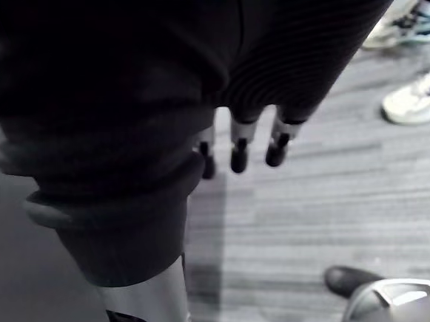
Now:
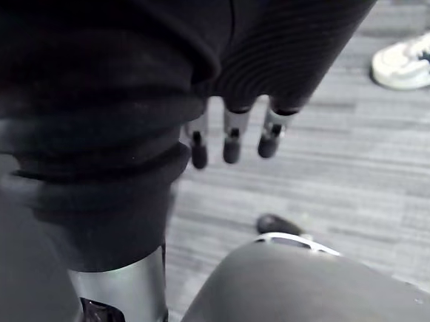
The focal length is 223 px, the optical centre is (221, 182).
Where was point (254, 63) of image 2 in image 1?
on the gripper
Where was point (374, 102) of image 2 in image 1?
[400, 137]
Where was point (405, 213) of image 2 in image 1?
out of view
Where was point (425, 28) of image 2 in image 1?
[417, 73]
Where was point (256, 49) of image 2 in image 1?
on the gripper
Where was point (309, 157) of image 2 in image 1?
[357, 198]
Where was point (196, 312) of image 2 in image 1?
out of view
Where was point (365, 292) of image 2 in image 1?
out of view
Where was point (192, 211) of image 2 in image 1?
[243, 280]
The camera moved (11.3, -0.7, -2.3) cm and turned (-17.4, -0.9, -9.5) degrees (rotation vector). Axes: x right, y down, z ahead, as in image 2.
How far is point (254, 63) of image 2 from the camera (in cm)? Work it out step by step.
Match in image 1: it moves with the camera, so can't triangulate
Estimated depth ≈ 7.2 cm
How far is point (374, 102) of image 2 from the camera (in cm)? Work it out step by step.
Match in image 1: (400, 137)
Lens distortion: small
Corrected for the turn = (400, 137) rotated by (17.4, 0.9, 9.5) degrees = (435, 94)
Disparity in x = 435 - 374 = 61 px
Pixels from centre = 435 - 221 = 214 px
Depth = (focal length × move right - pixels from centre × move ahead) / disparity = (223 × 11.3 - 214 × (-2.3)) / 61 = (2519.9 - (-492.2)) / 61 = 3012.1 / 61 = 49.4 cm
